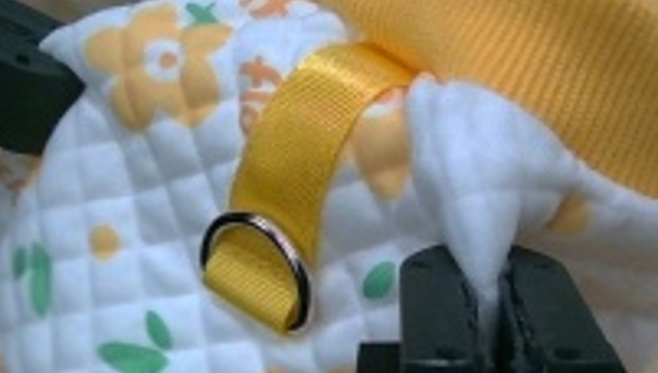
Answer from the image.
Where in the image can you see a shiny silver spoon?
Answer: not in this picture
Locate any cloth with one point.
Answer: x=476, y=233
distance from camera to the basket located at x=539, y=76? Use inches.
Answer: not found
